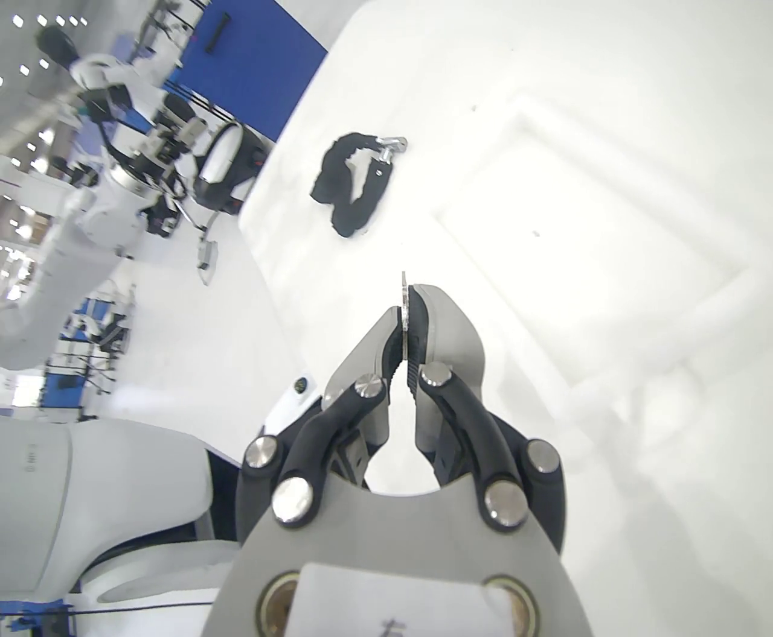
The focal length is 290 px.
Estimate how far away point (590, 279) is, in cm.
22.2
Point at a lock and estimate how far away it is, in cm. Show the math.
Position in the image: (351, 181)
Opposite edges: (331, 222), (372, 135)
Apparent size = sqrt((372 - 331)**2 + (222 - 135)**2) = 96 px
Physical size ~ 13.9 cm
Depth = focal length * physical size / apparent size = 290 * 13.9 / 96 = 42.0 cm
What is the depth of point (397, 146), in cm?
39.9
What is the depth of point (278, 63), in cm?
98.1
